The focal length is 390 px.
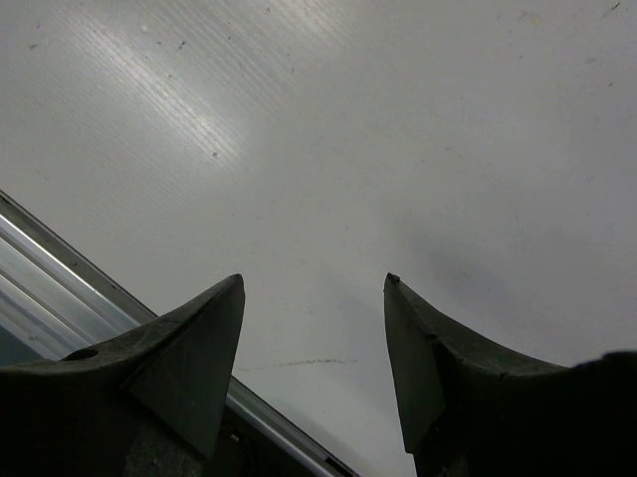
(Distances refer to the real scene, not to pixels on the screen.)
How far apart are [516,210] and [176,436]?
0.838ft

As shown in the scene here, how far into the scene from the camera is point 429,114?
0.26 metres

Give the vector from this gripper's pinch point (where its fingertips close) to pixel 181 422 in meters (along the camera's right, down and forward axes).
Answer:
(-0.027, 0.024, -0.061)

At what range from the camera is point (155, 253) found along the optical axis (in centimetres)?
30.6

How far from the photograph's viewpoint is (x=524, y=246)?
276 mm

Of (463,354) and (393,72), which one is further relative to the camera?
(393,72)

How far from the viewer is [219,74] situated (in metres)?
0.27

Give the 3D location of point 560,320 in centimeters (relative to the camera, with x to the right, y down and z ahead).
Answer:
(17.4, 6.3, 28.8)

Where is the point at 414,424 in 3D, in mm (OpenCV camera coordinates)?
(22, 46, 96)

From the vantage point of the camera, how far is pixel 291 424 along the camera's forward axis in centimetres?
34.0

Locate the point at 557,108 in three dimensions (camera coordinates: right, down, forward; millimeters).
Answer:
(150, -83, 251)

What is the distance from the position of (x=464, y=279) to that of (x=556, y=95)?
0.447 feet

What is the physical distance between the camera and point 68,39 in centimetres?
26.8

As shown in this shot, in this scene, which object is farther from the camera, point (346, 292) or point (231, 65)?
point (346, 292)

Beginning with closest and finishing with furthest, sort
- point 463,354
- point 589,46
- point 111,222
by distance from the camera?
point 463,354, point 589,46, point 111,222

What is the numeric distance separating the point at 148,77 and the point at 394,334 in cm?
25.0

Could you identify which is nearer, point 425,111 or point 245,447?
point 425,111

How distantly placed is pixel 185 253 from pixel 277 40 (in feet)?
0.55

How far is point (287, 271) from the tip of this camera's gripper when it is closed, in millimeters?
152

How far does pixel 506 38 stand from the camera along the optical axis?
0.24m

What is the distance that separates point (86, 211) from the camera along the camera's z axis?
11.88 inches

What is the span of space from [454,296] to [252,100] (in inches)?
7.97

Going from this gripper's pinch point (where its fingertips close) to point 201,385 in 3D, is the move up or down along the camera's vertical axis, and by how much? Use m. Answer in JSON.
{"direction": "down", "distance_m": 0.020}

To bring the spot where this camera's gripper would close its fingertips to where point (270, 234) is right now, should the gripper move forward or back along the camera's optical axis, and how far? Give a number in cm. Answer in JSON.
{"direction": "forward", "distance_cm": 14.3}

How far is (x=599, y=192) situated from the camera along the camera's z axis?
26.2 cm

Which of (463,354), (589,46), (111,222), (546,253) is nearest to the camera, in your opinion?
(463,354)

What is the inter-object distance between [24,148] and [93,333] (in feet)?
0.51
